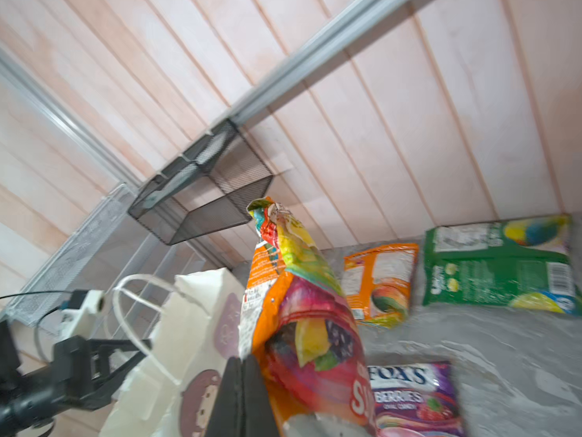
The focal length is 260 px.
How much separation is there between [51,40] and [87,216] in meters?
0.396

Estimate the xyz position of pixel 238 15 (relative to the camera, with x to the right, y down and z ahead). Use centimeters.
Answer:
(-7.8, -27.1, 37.3)

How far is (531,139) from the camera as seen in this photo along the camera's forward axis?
1.288 feet

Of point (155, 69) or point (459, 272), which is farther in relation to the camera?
point (155, 69)

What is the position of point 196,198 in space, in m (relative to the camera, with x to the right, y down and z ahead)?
(-0.257, -0.049, 0.670)

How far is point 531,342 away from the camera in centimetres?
36.6

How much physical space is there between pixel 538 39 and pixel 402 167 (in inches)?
7.50

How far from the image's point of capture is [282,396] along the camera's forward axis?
0.077m

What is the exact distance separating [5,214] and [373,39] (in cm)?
82.3

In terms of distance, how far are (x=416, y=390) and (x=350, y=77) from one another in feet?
1.302

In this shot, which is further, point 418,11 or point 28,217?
point 28,217

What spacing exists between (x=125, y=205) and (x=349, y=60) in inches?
22.95

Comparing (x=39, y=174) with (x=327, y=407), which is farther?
(x=39, y=174)

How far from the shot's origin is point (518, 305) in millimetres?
391

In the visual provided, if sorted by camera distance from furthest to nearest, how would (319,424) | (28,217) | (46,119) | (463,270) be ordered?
(46,119)
(28,217)
(463,270)
(319,424)

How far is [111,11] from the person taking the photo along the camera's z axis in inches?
16.26

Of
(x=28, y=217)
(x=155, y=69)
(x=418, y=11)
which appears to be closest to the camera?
(x=418, y=11)

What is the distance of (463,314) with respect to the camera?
42.6 centimetres

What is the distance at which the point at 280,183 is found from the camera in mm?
591

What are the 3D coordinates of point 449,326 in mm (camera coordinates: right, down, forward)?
(220, 145, 425)

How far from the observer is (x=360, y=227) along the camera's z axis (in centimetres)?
60.6

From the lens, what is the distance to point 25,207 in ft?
1.797

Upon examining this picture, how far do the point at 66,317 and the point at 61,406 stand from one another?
0.119 m
